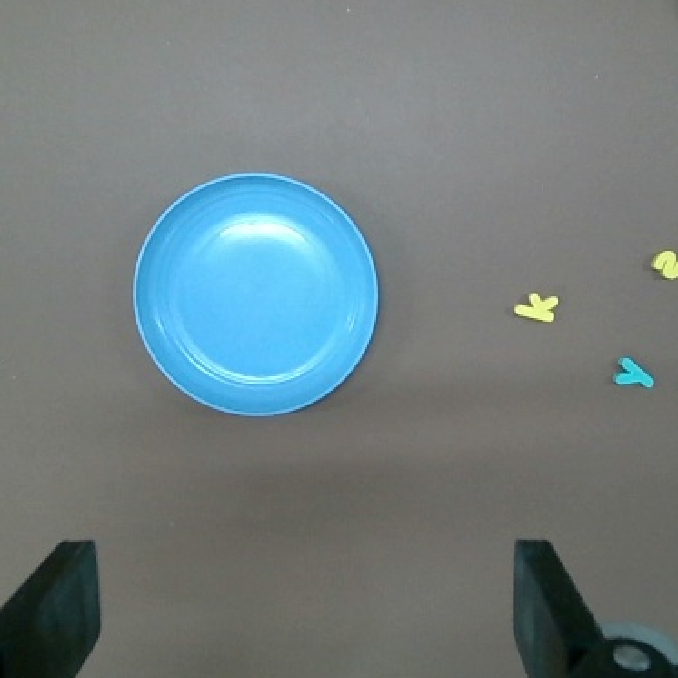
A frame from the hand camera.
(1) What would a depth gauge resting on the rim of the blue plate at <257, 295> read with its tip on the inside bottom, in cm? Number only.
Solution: 1.7
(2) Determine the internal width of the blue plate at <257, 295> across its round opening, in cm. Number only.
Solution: 18.4
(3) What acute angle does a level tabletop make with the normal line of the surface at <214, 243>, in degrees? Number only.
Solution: 86
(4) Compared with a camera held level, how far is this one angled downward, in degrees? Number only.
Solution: 82
